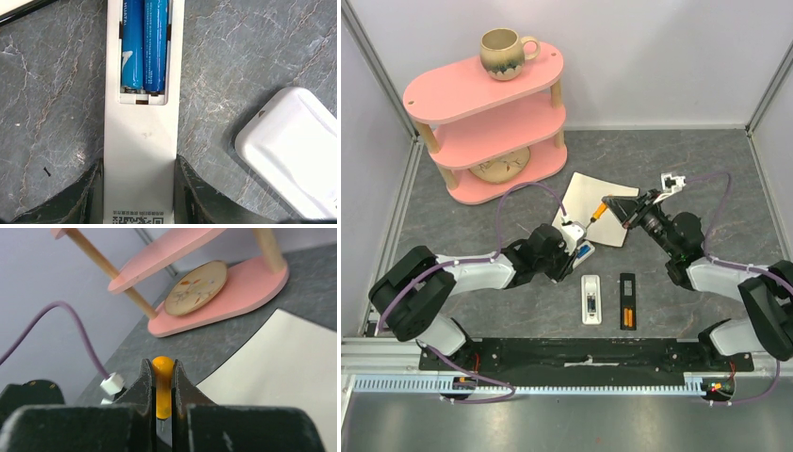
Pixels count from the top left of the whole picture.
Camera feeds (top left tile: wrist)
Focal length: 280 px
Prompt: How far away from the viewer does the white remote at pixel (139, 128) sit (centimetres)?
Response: It's roughly 13.1cm from the lens.

